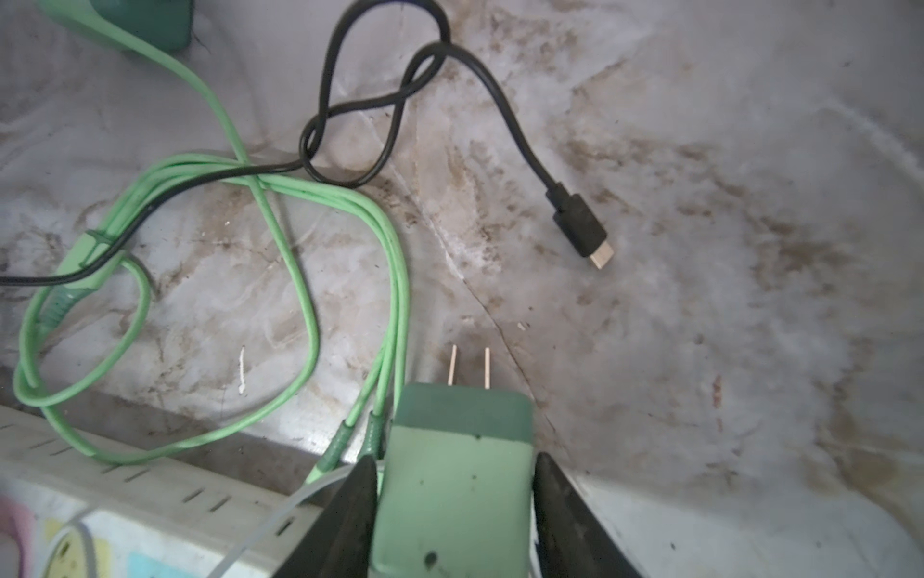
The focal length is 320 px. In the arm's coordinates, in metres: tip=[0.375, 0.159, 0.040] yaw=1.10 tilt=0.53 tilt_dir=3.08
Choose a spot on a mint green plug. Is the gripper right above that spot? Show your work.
Mint green plug: pixel (453, 490)
Where the gripper would land: (456, 471)
Gap right in the picture ≈ 0.002 m
Gap up in the picture ≈ 0.001 m
Picture right, in the arm's axes = (cos(yaw), sin(yaw)) = (cos(1.10), sin(1.10)) = (0.454, 0.891)
Picture up, in the arm's axes = (-sin(yaw), cos(yaw)) = (-0.891, 0.454)
Move = gap right · picture right + gap up · picture up = 0.002 · (0.454, 0.891) + 0.001 · (-0.891, 0.454) = (0.000, 0.002) m
Goal = tip + move = (0.375, 0.159) + (0.000, 0.002) = (0.375, 0.161) m
Distance to move = √(0.000² + 0.002²) = 0.002 m
Lined up (within 0.02 m)? 0.002 < 0.02, so yes
